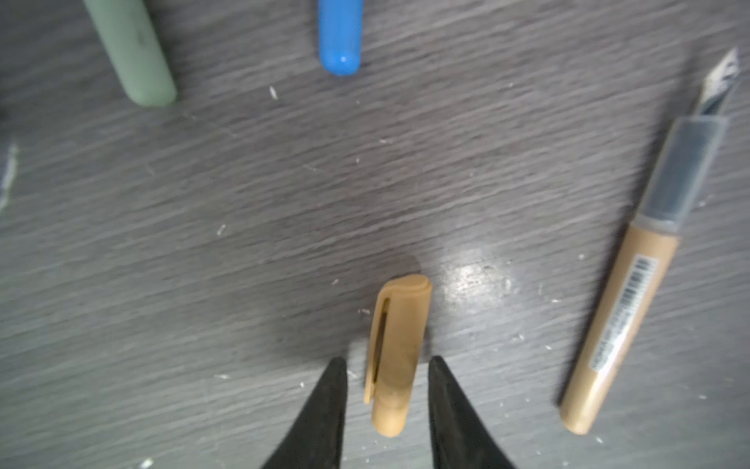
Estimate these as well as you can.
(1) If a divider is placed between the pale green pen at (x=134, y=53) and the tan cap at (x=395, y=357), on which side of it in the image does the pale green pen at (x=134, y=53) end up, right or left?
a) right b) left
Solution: b) left
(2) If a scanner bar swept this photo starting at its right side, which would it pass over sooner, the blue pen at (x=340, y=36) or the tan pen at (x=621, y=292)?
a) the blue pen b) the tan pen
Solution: b) the tan pen
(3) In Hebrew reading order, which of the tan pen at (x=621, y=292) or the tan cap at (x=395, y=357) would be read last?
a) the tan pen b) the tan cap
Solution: b) the tan cap
